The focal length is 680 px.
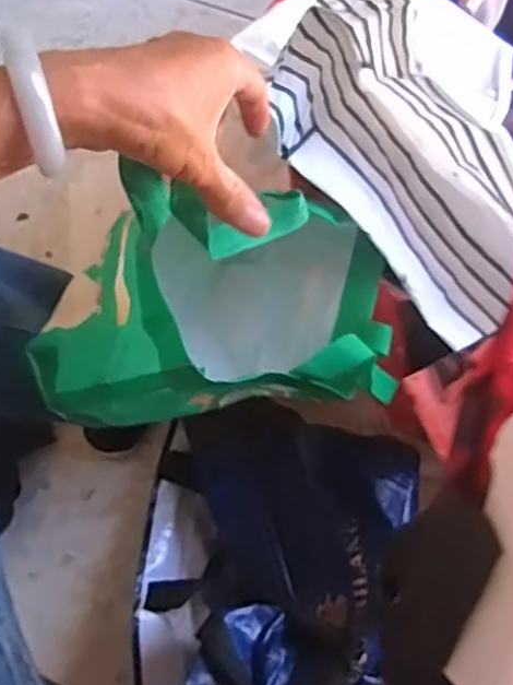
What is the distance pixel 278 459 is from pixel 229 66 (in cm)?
49.1

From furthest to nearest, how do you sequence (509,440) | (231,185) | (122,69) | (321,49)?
(321,49)
(231,185)
(122,69)
(509,440)

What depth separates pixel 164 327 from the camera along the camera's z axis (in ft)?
1.394

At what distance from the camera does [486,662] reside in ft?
0.790

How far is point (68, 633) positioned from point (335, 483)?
13.29 inches

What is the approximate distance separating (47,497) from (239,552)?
26.0cm

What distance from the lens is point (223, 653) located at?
62.6 centimetres

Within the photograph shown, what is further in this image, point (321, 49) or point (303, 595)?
point (303, 595)

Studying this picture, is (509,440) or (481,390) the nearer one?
(509,440)

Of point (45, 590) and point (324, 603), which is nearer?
point (324, 603)

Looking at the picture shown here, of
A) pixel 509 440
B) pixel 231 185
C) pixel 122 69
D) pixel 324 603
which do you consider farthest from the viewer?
pixel 324 603

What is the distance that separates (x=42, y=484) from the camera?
0.862 metres

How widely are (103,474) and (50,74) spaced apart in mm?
652

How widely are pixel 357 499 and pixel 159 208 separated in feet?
1.337

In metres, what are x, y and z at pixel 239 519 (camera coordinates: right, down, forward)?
(-0.015, 0.179, 0.742)

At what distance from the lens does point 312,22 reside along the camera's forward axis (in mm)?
546

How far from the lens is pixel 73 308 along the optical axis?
1.699 feet

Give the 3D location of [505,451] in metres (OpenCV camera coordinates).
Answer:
(0.090, 0.039, 0.245)

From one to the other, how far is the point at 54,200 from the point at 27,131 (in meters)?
0.738

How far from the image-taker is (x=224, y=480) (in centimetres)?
75.6

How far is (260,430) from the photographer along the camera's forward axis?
75.1 cm

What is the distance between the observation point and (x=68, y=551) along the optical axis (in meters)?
0.832

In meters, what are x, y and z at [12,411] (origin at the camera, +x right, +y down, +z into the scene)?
(-0.284, 0.076, 0.852)
